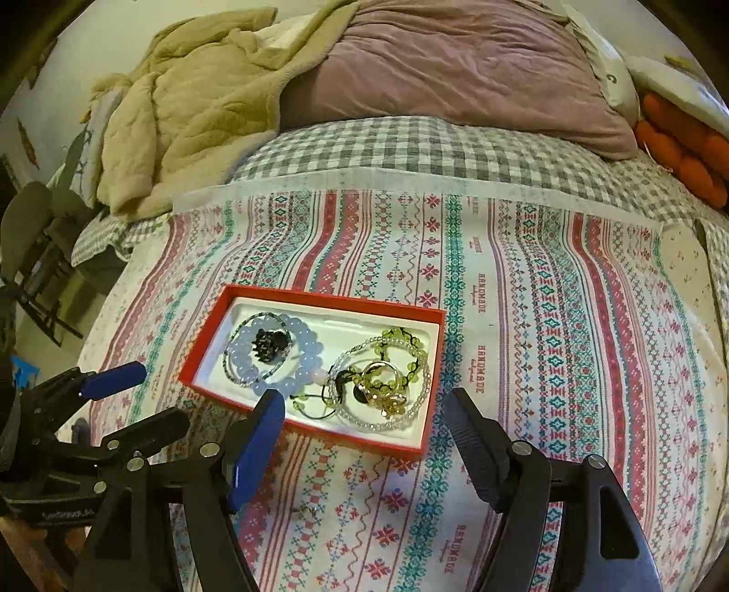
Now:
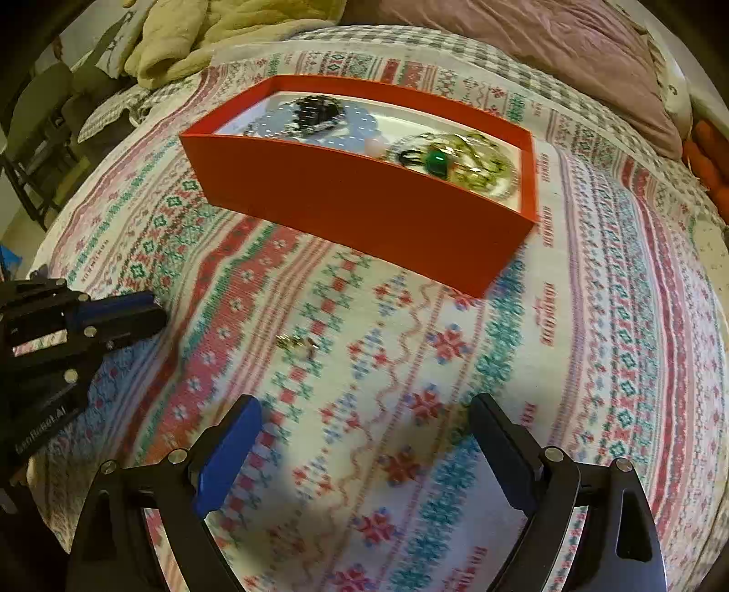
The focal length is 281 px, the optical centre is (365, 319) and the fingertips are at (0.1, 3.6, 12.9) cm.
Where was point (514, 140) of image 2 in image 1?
[430, 320]
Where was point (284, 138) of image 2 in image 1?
[253, 392]
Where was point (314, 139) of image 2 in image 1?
[274, 378]
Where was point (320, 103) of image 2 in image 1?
[269, 339]
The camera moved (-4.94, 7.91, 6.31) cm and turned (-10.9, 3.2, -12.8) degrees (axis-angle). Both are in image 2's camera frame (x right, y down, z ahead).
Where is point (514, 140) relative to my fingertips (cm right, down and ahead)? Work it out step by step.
In image 1: (430, 320)
Lens distortion: too large to triangulate
Depth ~ 12.2 cm
Right of the camera ~ 8.6 cm
Down from the camera ~ -10.5 cm
Offset = (right, down, depth) - fingertips = (8.6, -10.5, 12.2) - (0.1, 3.6, 12.9) = (8.5, -14.1, -0.7) cm
Is that point where the fingertips would close? no
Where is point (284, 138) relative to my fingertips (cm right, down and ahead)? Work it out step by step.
In image 1: (253, 392)
Lens distortion: too large to triangulate
Depth ~ 11.9 cm
Right of the camera ~ -4.2 cm
Down from the camera ~ -9.4 cm
Offset = (right, down, depth) - fingertips = (-4.2, -9.4, 11.9) - (0.1, 3.6, 12.9) = (-4.3, -13.0, -1.0) cm
Is that point where the fingertips would close? no
